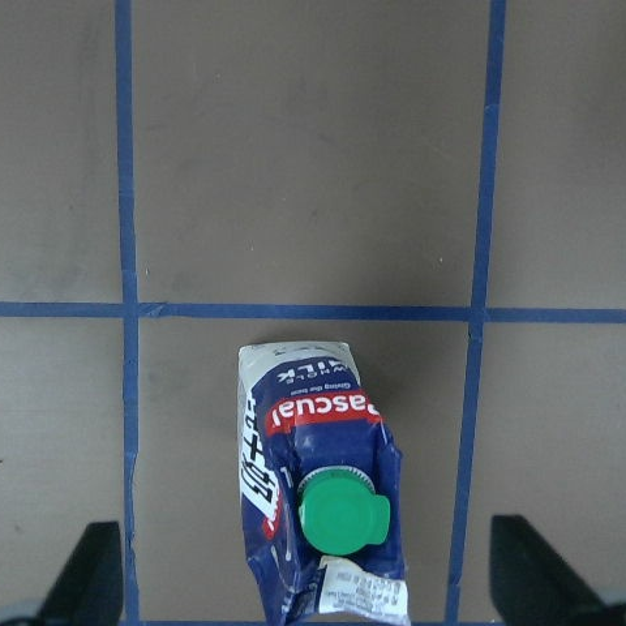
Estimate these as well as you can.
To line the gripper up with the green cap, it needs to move 22 millimetres to the right.
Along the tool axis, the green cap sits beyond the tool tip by 72 millimetres.
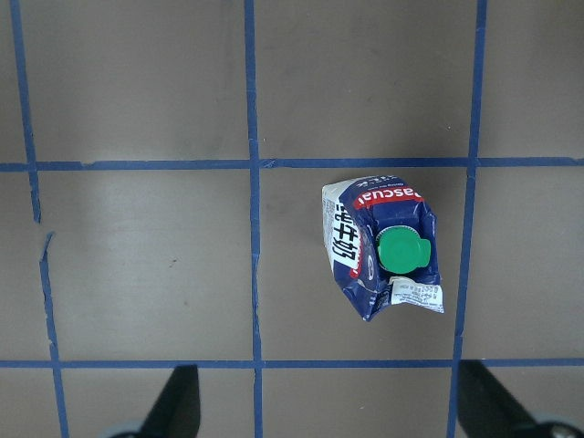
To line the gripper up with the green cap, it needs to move 62 millimetres to the right.
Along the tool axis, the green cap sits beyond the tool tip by 127 millimetres.
